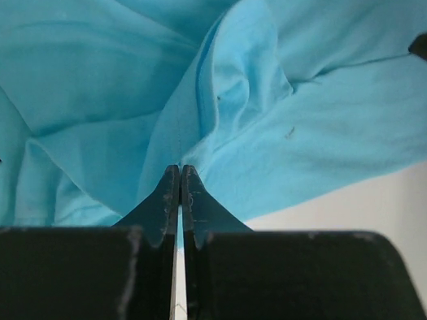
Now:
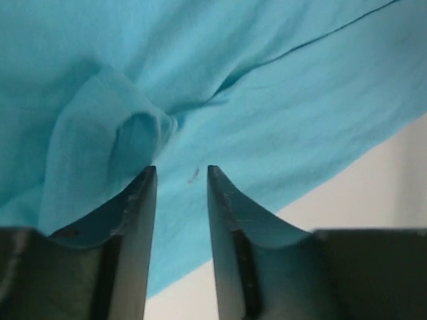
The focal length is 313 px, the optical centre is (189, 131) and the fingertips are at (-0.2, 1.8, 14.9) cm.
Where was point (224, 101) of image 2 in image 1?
[320, 82]
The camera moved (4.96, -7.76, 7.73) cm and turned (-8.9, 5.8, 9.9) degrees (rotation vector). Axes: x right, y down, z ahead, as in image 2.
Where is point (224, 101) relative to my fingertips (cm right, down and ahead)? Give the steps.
Same point in image 1: (320, 82)
Lens distortion: small
Without the rotation = (320, 82) rotated by (8.9, -5.8, -9.9) degrees = (274, 14)
Disparity in y = 14 - 101 = -87 px
Pixels from centre = 14 - 131 = -117 px
Depth = (focal length * move down - pixels from centre * move ahead) / disparity = (313 * (-7.76) - (-117) * 7.73) / (-87) = (-2428.88 - (-904.41)) / (-87) = -1524.47 / (-87) = 17.5 cm
Right of the camera = (x - centre x) * depth / focal length = (224 - 189) * 17.5 / 313 = 2.0 cm
Down from the camera = (y - centre y) * depth / focal length = (101 - 131) * 17.5 / 313 = -1.7 cm
From the fingertips = (right, down, depth) - fingertips = (2.0, -1.7, 17.5) - (-0.2, 1.8, 14.9) = (2.2, -3.5, 2.6) cm
Would closing now pinch that exact spot? no
